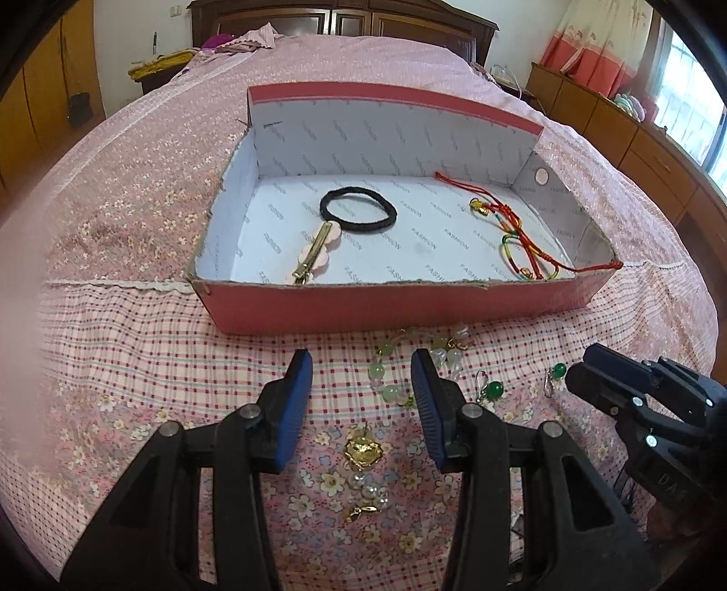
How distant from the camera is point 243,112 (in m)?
0.329

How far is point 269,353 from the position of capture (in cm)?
13.7

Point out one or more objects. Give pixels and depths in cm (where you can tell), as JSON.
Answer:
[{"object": "black hair tie", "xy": [358, 209]}, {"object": "gold hair clip", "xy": [314, 256], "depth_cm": 16.5}, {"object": "red shoe box", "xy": [363, 313], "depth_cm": 12.7}, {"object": "pale green bead bracelet", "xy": [386, 377]}, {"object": "gold pendant", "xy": [361, 447], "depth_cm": 11.5}]

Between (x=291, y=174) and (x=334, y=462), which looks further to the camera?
(x=291, y=174)

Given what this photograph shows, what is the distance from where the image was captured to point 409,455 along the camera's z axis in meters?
0.114

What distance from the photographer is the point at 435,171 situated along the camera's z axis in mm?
250

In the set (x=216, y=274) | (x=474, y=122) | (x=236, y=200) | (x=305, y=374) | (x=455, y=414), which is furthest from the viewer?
(x=474, y=122)

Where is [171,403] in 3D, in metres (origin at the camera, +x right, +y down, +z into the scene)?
(-0.095, 0.057, 0.109)

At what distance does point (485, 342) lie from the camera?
15.0 cm

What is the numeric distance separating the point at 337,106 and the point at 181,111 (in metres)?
0.409

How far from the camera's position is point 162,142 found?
27.2 cm

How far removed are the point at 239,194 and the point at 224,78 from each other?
28.96 inches

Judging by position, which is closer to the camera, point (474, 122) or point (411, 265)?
point (411, 265)

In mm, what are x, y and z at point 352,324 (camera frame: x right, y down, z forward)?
(-3, 17, 136)

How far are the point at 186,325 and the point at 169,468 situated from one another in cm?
10.3

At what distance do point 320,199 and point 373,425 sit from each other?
6.68 inches

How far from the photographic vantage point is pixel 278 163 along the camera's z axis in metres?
0.224

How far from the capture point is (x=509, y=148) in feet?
0.733
